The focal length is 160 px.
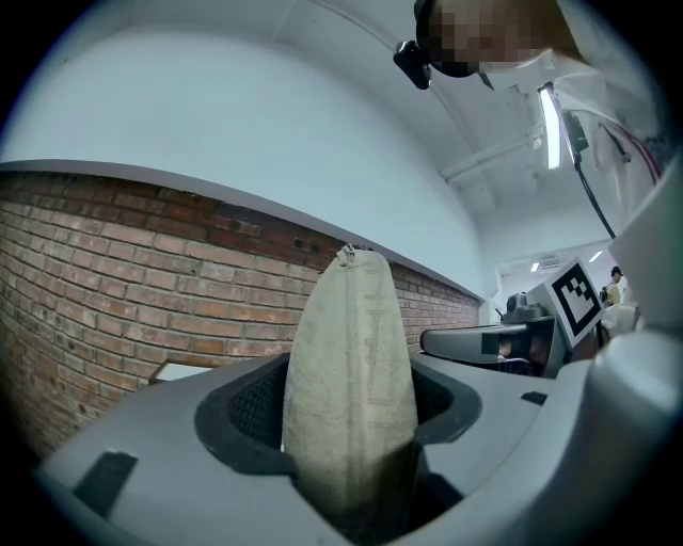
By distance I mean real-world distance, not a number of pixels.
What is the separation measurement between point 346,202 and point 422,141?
4.916ft

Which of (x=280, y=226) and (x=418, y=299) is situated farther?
(x=418, y=299)

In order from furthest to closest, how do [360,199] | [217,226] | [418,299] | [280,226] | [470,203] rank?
[470,203]
[418,299]
[360,199]
[280,226]
[217,226]

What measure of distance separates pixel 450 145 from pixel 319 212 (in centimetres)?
180.8

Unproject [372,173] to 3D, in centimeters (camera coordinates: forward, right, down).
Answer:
(74.9, 16.7, -53.2)

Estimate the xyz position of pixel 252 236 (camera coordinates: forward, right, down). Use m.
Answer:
(0.530, -0.317, -0.142)

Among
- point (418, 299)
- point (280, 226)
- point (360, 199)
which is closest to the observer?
point (280, 226)

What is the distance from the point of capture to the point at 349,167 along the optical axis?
2.155 feet

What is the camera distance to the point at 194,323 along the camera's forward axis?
1.270 feet

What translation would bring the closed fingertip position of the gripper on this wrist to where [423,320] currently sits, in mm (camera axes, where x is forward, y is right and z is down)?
(970, 591, 275)

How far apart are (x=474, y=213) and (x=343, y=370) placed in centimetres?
319.0

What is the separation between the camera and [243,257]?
506mm

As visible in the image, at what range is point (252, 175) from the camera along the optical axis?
420mm

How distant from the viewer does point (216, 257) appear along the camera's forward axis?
0.453 meters

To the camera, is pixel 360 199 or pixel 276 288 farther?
pixel 360 199

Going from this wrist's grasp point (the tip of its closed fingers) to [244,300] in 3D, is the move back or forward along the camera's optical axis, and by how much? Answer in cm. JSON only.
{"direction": "forward", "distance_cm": 38.0}

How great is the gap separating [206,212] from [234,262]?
8.19 inches

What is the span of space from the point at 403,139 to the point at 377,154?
625 millimetres

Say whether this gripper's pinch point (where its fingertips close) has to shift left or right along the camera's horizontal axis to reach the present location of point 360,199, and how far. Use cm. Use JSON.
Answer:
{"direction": "right", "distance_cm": 7.6}

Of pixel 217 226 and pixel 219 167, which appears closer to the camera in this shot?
pixel 219 167

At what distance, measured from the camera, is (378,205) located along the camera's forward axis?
72.9 centimetres

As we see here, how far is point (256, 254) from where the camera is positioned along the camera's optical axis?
533mm

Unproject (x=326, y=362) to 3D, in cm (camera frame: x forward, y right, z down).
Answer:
(8.1, -0.8, 4.7)

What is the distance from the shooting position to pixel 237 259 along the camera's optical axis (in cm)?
49.4

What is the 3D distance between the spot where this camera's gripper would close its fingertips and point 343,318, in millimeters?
33

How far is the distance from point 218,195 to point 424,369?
0.640 metres

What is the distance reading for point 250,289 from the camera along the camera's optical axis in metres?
0.505
